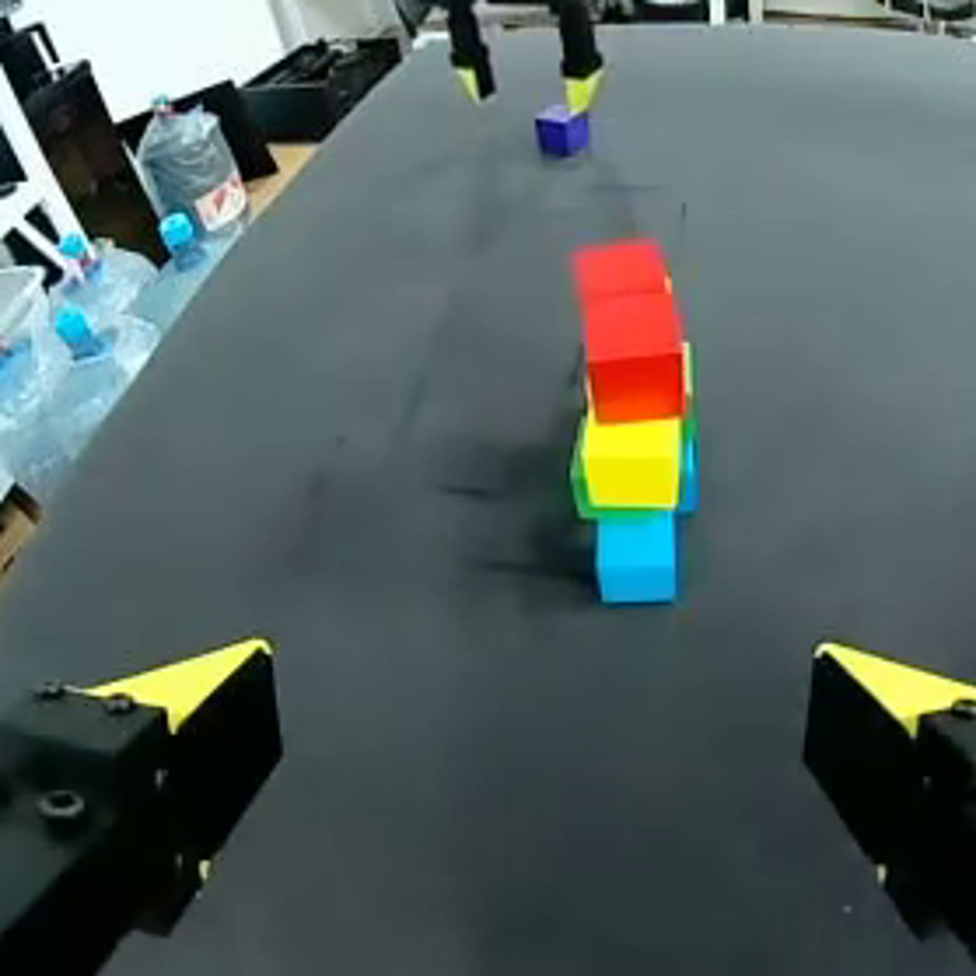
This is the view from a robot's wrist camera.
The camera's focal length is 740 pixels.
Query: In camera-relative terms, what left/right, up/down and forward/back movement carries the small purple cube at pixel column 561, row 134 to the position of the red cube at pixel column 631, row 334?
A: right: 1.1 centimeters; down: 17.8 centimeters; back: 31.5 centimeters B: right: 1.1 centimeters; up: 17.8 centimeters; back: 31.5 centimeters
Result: A
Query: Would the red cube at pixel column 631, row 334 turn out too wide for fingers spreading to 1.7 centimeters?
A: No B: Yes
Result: B
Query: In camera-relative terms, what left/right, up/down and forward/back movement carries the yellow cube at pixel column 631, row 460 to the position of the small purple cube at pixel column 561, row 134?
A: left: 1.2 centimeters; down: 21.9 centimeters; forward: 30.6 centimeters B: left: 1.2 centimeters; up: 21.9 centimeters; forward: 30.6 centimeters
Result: B
